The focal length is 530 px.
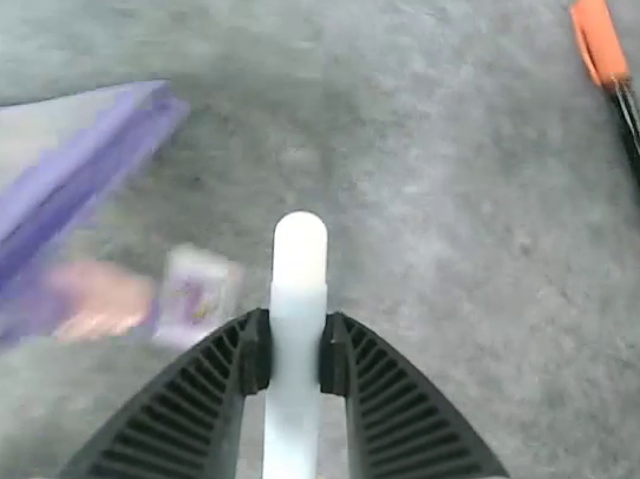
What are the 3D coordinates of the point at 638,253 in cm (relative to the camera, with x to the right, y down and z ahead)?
(15.8, 0.7, 26.1)

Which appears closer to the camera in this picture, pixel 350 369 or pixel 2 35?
pixel 350 369

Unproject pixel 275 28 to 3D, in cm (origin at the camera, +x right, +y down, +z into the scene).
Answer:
(-2.2, -10.6, 27.1)

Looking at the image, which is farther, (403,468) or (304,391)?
(304,391)

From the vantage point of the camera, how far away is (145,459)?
82 millimetres

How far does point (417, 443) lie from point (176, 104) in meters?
0.234

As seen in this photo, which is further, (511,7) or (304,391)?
(511,7)

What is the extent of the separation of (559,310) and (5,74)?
31.0 centimetres

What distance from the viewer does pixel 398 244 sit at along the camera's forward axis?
0.270 m

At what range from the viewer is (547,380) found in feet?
0.873

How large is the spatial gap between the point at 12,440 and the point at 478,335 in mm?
253

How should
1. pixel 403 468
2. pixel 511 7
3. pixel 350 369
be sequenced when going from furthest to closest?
pixel 511 7 → pixel 350 369 → pixel 403 468

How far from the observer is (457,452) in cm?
8.5

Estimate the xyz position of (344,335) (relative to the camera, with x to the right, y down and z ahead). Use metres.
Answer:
(0.005, 0.022, 0.119)

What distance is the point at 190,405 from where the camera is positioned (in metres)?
0.097

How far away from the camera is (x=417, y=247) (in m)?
0.269

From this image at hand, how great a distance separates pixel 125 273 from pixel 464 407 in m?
0.188

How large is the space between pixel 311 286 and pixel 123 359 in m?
0.196

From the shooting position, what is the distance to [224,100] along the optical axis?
0.275 metres

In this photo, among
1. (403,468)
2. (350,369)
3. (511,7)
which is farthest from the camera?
(511,7)

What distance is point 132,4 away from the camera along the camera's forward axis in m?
0.276

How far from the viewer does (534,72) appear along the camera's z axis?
0.262 m

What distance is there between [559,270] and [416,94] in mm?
114
